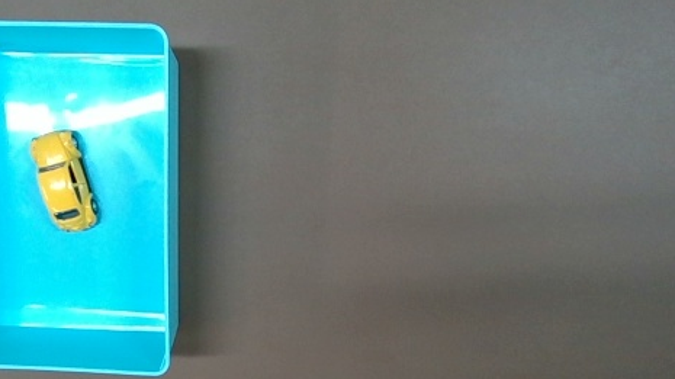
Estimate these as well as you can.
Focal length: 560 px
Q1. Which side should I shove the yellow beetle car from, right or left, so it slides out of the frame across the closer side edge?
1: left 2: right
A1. 2

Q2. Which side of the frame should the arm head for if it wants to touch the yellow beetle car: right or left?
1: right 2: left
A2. 2

